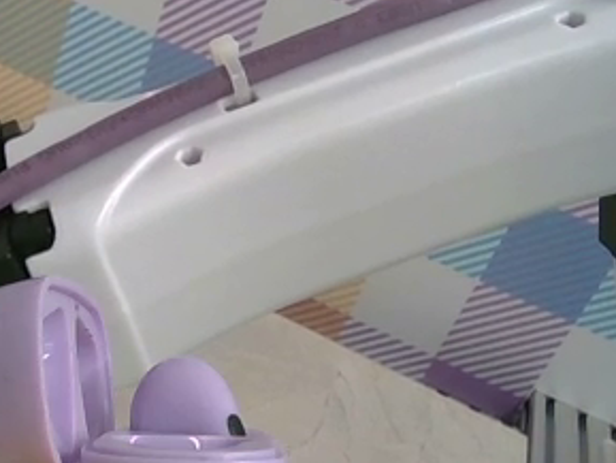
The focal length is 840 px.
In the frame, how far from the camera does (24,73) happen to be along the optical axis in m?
0.803

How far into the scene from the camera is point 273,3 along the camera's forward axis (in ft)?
2.369

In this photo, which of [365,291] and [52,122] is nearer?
[52,122]

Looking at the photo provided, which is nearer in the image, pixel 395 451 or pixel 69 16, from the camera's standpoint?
pixel 395 451

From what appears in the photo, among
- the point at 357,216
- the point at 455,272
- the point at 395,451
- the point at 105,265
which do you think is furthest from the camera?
the point at 455,272

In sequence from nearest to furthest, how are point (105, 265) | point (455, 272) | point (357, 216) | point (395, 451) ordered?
point (105, 265), point (357, 216), point (395, 451), point (455, 272)

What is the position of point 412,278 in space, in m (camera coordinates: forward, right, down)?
(0.782, 0.092, 0.043)

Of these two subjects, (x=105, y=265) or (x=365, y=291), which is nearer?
(x=105, y=265)

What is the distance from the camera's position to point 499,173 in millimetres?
212

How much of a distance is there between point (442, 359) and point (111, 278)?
0.651m

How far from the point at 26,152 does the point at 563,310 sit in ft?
2.083

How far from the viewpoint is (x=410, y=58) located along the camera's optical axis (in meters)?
0.201

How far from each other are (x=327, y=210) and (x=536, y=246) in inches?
22.60

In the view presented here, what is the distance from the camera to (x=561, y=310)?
758 millimetres

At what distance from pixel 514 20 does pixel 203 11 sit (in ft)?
1.864

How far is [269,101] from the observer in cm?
19.5

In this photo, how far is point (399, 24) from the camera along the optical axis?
210 mm

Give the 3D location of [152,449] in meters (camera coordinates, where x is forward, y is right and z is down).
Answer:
(0.073, -0.014, 0.020)

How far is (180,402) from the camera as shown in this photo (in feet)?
0.297

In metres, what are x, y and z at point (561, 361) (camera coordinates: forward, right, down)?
(0.776, 0.221, 0.116)

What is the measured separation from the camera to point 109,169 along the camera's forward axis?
7.29 inches

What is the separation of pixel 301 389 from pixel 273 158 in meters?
0.491

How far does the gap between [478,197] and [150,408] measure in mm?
140
